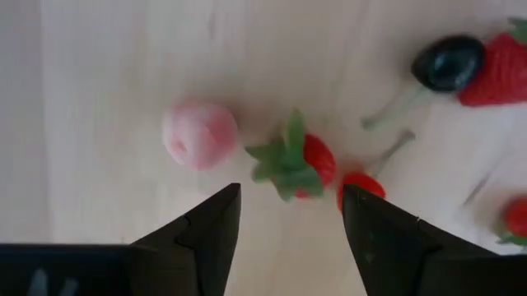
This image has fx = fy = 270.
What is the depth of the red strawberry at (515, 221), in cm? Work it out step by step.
True span ≈ 2.2 cm
Opposite edges: (515, 199), (515, 236)
Span in pixels = 236 - 199 = 37 px
Depth = focal length × true span / span in pixels = 270 × 2.2 / 37 = 16.1 cm
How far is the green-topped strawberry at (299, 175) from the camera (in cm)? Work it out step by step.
True span ≈ 3.6 cm
Opposite edges: (272, 140), (315, 196)
Span in pixels = √((315 - 272)² + (196 - 140)²) = 71 px
Depth = focal length × true span / span in pixels = 270 × 3.6 / 71 = 13.7 cm
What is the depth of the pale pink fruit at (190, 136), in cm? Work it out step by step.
True span ≈ 3.3 cm
Opposite edges: (163, 136), (236, 136)
Span in pixels = 236 - 163 = 73 px
Depth = focal length × true span / span in pixels = 270 × 3.3 / 73 = 12.2 cm
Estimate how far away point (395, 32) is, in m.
0.121
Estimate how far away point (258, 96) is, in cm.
13.2
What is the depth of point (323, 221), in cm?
16.0
